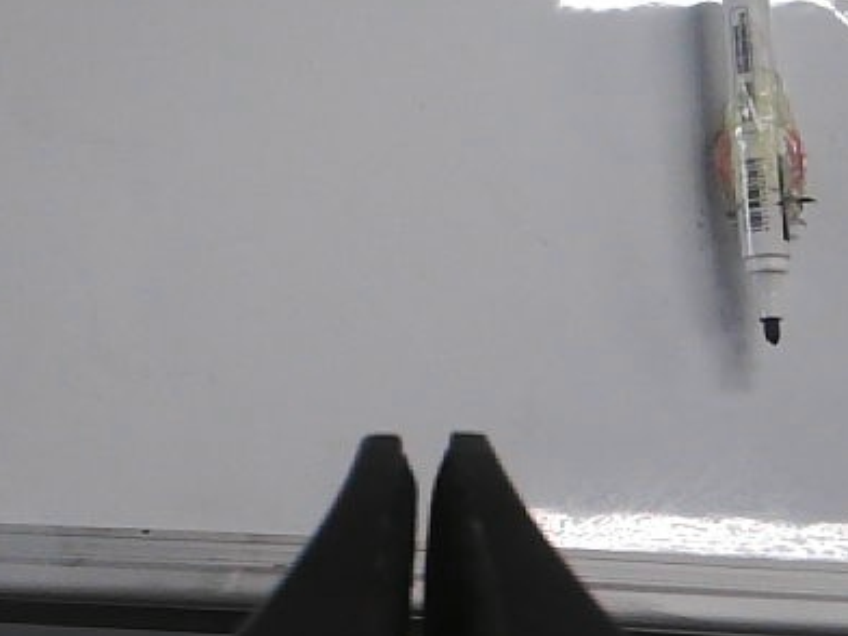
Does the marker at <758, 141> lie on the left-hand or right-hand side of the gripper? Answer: right
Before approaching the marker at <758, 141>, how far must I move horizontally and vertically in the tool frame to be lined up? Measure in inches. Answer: right: 4.2 and down: 1.0
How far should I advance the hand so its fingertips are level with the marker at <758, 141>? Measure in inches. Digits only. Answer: 8.8
